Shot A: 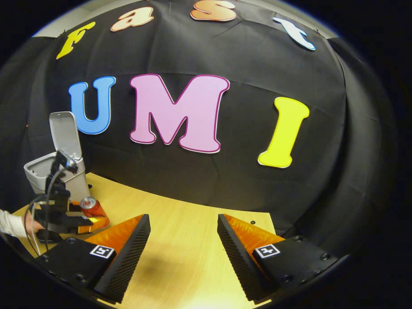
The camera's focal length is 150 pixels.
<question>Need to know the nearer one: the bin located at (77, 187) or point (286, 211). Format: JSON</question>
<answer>{"answer": "bin located at (77, 187)"}</answer>
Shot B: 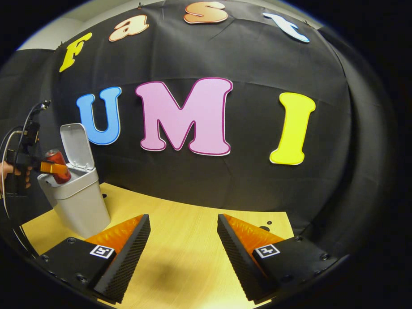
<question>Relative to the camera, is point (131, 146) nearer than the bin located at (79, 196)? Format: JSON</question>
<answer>{"answer": false}</answer>
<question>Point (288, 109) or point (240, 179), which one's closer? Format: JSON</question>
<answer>{"answer": "point (288, 109)"}</answer>
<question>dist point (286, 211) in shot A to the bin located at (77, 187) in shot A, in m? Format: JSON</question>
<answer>{"answer_m": 1.006}</answer>
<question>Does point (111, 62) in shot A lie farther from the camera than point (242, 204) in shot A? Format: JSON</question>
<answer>{"answer": false}</answer>
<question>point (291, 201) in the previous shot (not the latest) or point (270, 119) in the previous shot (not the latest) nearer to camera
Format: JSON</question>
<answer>{"answer": "point (270, 119) in the previous shot (not the latest)"}</answer>
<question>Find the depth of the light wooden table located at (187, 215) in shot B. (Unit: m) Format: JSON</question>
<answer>{"answer_m": 0.620}</answer>
